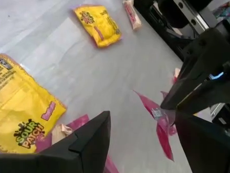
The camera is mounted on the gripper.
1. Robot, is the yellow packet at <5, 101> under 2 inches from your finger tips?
No.
